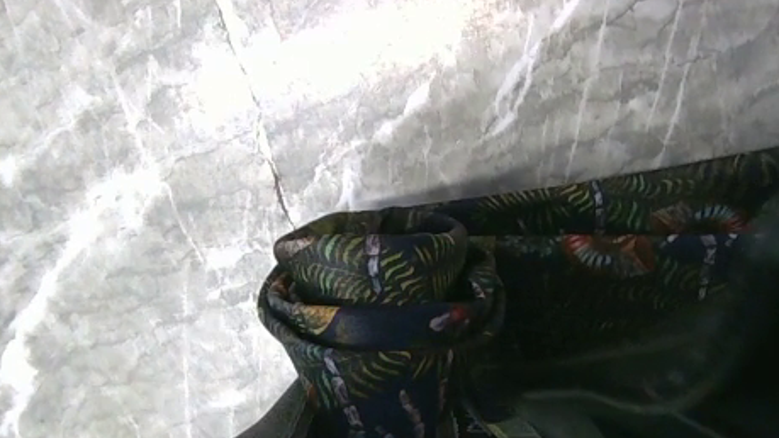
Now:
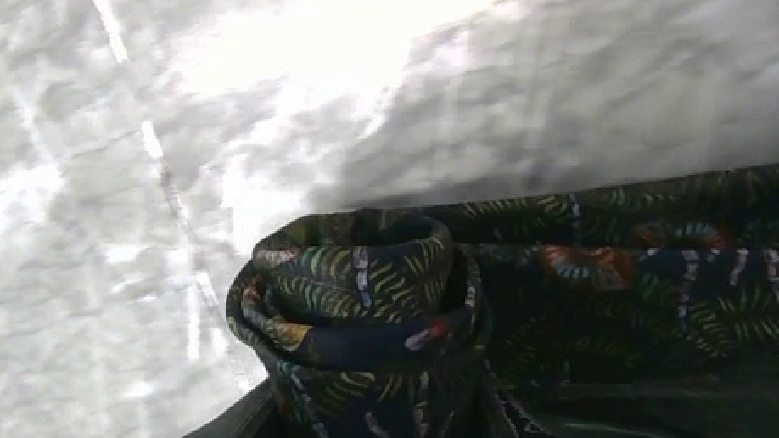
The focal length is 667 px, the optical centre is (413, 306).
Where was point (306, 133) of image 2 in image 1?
[430, 132]
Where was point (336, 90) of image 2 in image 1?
[466, 89]
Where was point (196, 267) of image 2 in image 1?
hidden
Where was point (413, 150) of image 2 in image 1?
[543, 147]
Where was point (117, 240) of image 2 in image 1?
[219, 244]
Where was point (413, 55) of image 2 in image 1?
[549, 52]
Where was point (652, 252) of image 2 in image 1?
moved
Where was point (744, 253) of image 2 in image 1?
moved
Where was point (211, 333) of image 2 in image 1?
hidden
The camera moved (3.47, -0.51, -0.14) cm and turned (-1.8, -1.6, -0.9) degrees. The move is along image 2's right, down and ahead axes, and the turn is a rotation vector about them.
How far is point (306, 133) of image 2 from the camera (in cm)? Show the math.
Match in image 1: (430, 132)
Lens distortion: small
Corrected for the turn = (430, 132) rotated by (1.8, 1.6, 0.9) degrees = (452, 110)
Parallax in x = 452 − 306 = 146 px
Pixels from centre = 452 − 413 = 39 px
Depth = (focal length × move right − pixels from centre × move ahead) ÷ parallax = (667 × 3.47 − 39 × (-0.14)) ÷ 146 = (2314.49 − (-5.46)) ÷ 146 = 2319.95 ÷ 146 = 15.9 cm
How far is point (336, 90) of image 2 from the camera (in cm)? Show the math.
Match in image 1: (466, 89)
Lens distortion: small
Corrected for the turn = (466, 89) rotated by (1.8, 1.6, 0.9) degrees = (489, 66)
Parallax in x = 489 − 336 = 153 px
Pixels from centre = 489 − 413 = 76 px
Depth = (focal length × move right − pixels from centre × move ahead) ÷ parallax = (667 × 3.47 − 76 × (-0.14)) ÷ 153 = (2314.49 − (-10.64)) ÷ 153 = 2325.13 ÷ 153 = 15.2 cm
